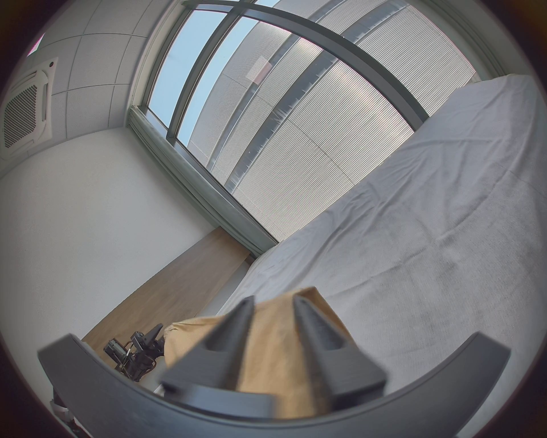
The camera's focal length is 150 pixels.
Prompt: Camera distance of the spot at pixel (286, 227)? Tell me briefly.
Response: I'd say 1.22 m.

Prompt: Figure out whether the spot at pixel (368, 259) or the spot at pixel (166, 115) is nearer the camera. Tell me briefly.
Response: Going with the spot at pixel (368, 259).

Prompt: Please report the distance between the lens and the spot at pixel (332, 262). Tell me briefly.
Response: 0.40 m, roughly.

Prompt: The spot at pixel (227, 172) — depth? Tell me briefly.
Response: The depth is 1.26 m.

